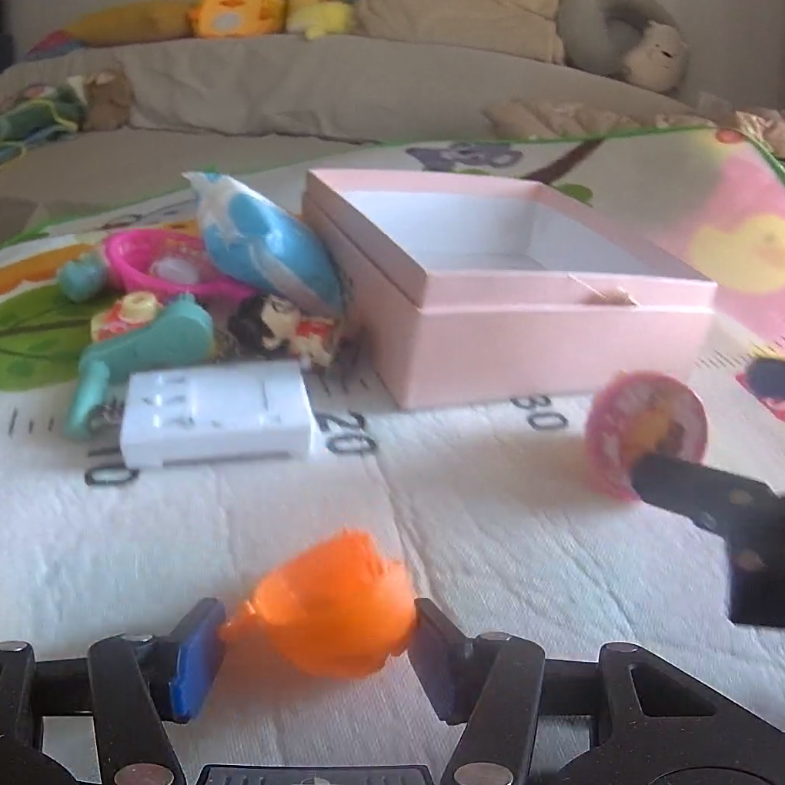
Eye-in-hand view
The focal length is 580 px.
Question: Calculate the distance from the pink dish at (158,260) to the blue packet at (269,245). [cm] Just the number.
Answer: 9.4

Question: As seen in the photo, which lies farther from the camera: the orange plastic toy at (327,614) or the white plastic case at (219,418)?
Answer: white plastic case

Question: How long is the white plastic case at (219,418) in actual size in cm? Just the number.
Answer: 7.6

Question: Which is farther out, the small doll at (285,329) or the pink dish at (158,260)?
Answer: pink dish

Question: Can you measure the teal toy at (150,349) to the orange plastic toy at (327,614) in cm? Just the number.
Answer: 17.3

